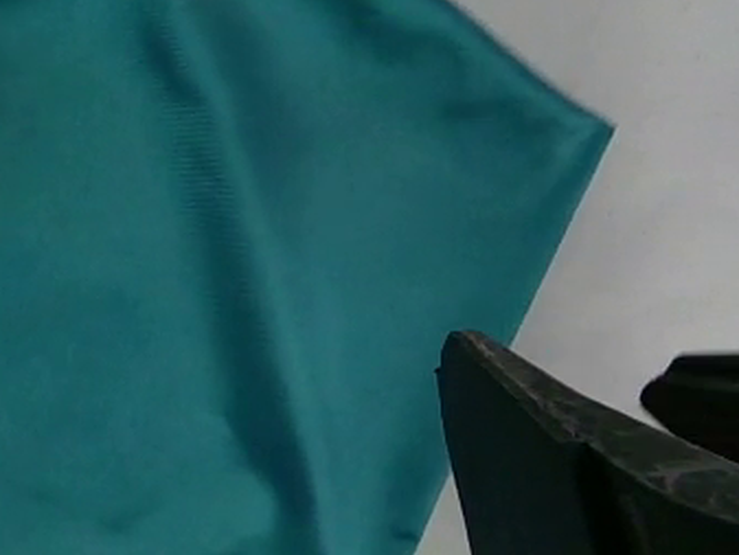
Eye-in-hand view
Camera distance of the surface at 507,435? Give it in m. 0.118 meters
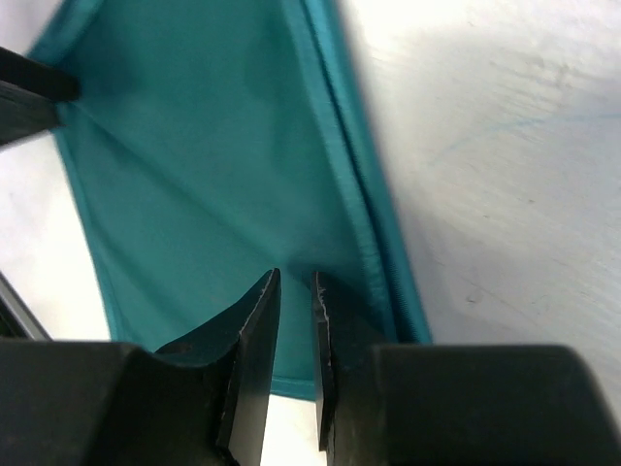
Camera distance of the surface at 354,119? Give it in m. 0.133 meters
